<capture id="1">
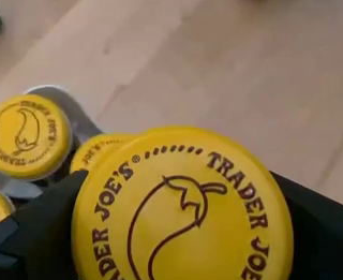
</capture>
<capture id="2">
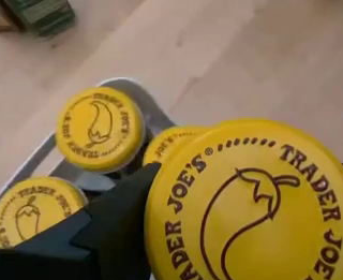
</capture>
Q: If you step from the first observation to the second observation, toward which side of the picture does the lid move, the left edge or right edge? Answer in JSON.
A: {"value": "right edge"}
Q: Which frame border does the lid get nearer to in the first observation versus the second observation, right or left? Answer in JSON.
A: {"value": "left"}
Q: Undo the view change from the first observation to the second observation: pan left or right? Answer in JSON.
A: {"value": "right"}
